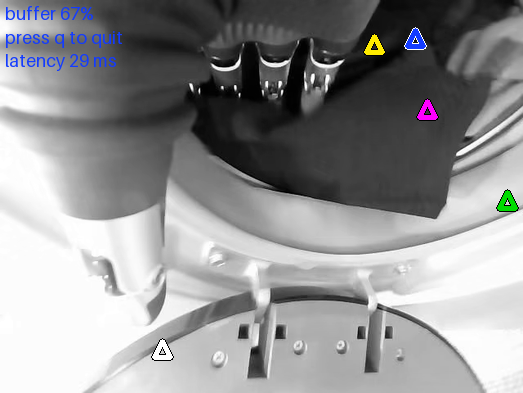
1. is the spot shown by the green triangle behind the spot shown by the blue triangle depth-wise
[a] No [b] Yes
b
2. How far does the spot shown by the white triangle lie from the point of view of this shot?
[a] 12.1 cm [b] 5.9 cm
a
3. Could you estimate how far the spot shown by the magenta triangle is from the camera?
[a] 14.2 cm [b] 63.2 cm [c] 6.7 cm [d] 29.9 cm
a
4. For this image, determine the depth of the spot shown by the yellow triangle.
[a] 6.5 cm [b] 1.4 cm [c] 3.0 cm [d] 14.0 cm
d
